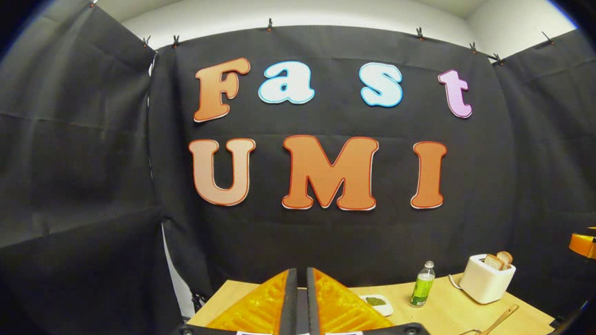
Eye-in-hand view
At what distance from the camera does the green bottle near (x=424, y=284) appear in inches?
roughly 21.6 inches
I'd like to know the distance between the surface at (x=479, y=168) and the surface at (x=453, y=160). [inches]
roughly 6.9 inches
Which of the two, the desk near (x=442, y=318) or the small white dish near (x=377, y=302), is further from the camera?
the small white dish
Can you tell how far the surface at (x=377, y=27) is from the camera in inches?
roughly 34.6 inches
I want to know how far the surface at (x=269, y=146) is from the camera. [inches]
roughly 34.9 inches
